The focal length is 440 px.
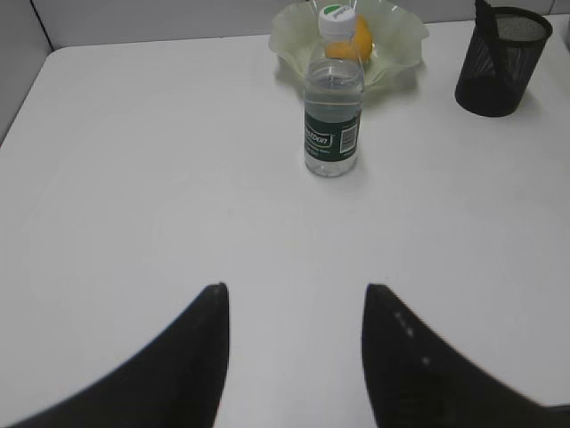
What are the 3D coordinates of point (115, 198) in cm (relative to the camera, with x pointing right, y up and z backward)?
(-18.1, 0.1, -46.8)

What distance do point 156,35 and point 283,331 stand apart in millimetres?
518

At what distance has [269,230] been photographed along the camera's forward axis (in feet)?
1.426

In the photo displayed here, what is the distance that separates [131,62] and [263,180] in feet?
1.037

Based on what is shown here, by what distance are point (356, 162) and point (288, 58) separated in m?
0.172

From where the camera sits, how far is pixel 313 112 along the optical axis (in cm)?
42.8

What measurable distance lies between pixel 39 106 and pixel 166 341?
59.4 centimetres

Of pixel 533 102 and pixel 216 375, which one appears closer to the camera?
pixel 216 375

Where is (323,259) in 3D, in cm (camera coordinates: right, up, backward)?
(3.6, -5.7, -41.0)

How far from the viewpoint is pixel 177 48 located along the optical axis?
0.671 meters

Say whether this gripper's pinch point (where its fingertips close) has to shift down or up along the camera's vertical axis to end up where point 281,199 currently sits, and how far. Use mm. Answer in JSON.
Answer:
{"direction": "up", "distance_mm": 35}

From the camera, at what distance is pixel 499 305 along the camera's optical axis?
0.377 meters

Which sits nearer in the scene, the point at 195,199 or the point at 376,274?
the point at 376,274

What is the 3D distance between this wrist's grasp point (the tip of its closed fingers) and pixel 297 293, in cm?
27.2

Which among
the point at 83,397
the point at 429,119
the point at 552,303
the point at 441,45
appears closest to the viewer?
the point at 83,397

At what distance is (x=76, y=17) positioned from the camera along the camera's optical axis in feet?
2.128

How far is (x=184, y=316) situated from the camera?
9.7 centimetres

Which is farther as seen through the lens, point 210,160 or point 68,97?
point 68,97

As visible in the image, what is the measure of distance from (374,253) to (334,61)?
0.180 metres

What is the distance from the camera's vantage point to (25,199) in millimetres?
470

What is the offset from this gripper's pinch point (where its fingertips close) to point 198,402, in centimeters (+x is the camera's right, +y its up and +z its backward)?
(-2.0, -0.5, 3.2)

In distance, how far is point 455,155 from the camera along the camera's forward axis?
500mm

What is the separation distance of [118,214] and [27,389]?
17.5 centimetres

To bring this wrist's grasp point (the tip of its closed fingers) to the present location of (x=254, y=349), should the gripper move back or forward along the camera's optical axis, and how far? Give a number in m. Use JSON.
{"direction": "forward", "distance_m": 0.235}

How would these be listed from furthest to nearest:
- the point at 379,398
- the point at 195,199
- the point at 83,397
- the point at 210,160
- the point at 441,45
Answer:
the point at 441,45, the point at 210,160, the point at 195,199, the point at 379,398, the point at 83,397

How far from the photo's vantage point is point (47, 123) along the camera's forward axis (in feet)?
1.824

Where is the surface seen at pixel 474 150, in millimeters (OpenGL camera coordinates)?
(217, 56, -506)
